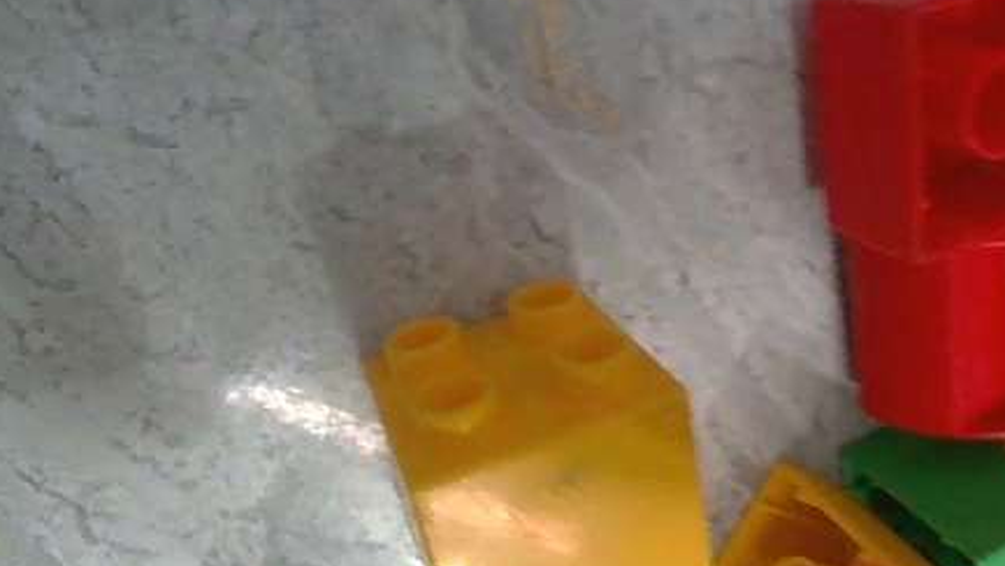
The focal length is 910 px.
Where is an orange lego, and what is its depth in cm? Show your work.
Pixel: (541, 437)
Opposite edges: (423, 541), (695, 454)
Size in pixels = sqrt((695 - 423)**2 + (541 - 454)**2) = 286 px
Actual size ~ 3.1 cm
Depth = focal length * actual size / size in pixels = 910 * 3.1 / 286 = 9.9 cm
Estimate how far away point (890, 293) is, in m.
0.129
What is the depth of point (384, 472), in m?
0.126
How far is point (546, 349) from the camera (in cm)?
11.1
